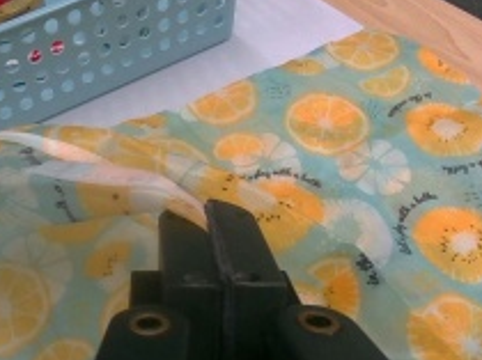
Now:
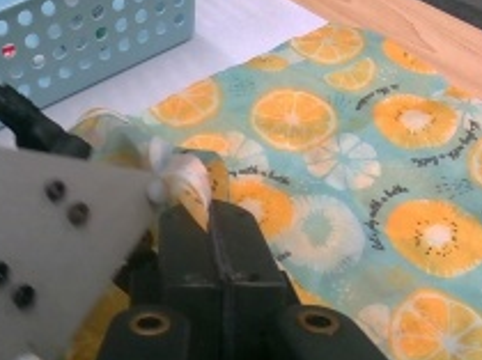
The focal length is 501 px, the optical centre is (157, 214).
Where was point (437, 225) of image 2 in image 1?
[463, 233]
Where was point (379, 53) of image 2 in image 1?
[414, 61]
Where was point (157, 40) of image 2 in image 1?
[196, 40]
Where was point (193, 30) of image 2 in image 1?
[231, 31]
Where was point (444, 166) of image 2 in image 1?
[473, 175]
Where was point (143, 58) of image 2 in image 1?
[182, 57]
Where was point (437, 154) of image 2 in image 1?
[467, 163]
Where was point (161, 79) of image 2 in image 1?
[199, 78]
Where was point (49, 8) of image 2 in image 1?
[97, 8]
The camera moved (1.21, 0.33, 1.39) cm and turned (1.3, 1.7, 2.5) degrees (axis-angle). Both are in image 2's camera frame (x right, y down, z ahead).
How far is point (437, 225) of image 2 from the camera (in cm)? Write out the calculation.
Match in image 1: (463, 233)
Lens distortion: small
Without the rotation = (463, 233) rotated by (-1.3, -1.7, -2.5) degrees = (444, 231)
Disparity in x = 444 - 437 = 7 px, too small to triangulate
Depth by eye ≈ 25.4 cm
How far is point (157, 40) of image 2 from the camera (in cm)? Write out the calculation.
Match in image 1: (196, 40)
Lens distortion: small
Without the rotation = (196, 40) rotated by (-1.3, -1.7, -2.5) degrees = (174, 52)
Disparity in x = 174 - 157 = 17 px
Pixels from centre = 174 - 157 = 17 px
Depth = (focal length · move right - pixels from centre · move ahead) / disparity = (501 · 1.21 - 17 · 1.39) / 17 = (606.21 - 23.63) / 17 = 582.58 / 17 = 34.3 cm
